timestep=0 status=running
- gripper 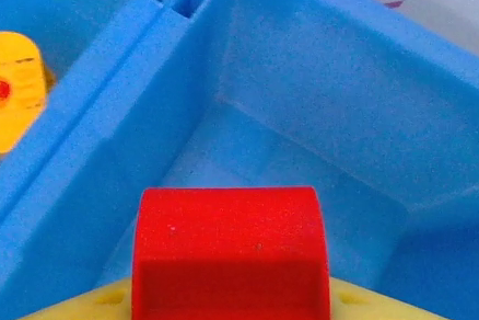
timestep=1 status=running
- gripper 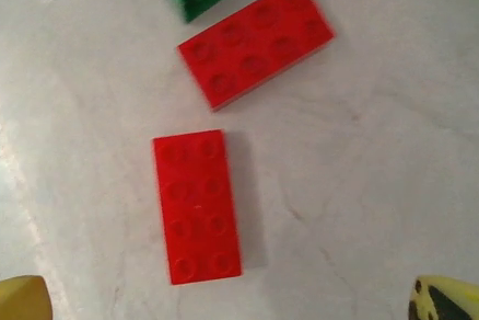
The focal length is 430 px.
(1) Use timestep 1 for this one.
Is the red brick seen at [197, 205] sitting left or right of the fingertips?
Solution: left
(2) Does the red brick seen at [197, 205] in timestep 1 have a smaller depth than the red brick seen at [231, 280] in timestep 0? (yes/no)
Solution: No.
